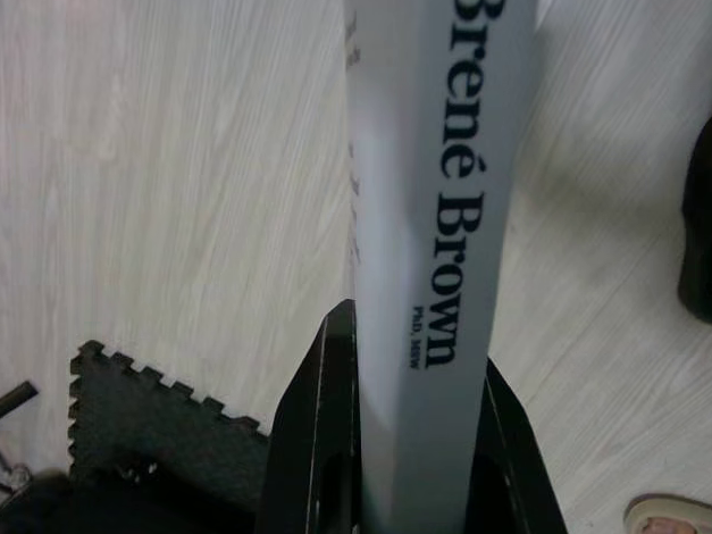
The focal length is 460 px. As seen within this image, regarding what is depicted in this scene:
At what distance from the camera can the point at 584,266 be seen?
456 millimetres

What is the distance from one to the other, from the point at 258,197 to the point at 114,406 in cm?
46.8

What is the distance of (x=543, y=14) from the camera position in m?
0.391

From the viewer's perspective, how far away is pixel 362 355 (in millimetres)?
63

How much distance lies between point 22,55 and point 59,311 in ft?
1.204

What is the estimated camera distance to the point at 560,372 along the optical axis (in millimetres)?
504

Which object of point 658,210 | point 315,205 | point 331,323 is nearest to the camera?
point 331,323

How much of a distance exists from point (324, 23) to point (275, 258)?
0.847ft

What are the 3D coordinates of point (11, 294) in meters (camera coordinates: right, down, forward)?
(-0.545, 0.044, 0.735)

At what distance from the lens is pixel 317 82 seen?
1.495 feet

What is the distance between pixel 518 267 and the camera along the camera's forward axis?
47.6cm

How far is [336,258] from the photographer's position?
52.9 cm

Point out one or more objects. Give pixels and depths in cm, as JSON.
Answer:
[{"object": "black foam mat", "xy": [140, 439], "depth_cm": 76.0}, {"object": "pale grey book", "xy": [446, 165], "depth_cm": 4.9}]

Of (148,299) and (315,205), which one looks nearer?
(315,205)

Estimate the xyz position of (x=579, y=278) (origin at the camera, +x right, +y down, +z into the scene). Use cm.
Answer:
(22.5, 1.2, 46.2)

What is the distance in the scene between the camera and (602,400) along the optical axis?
0.503m

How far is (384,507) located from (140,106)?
0.565 meters

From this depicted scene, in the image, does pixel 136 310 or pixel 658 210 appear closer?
pixel 658 210
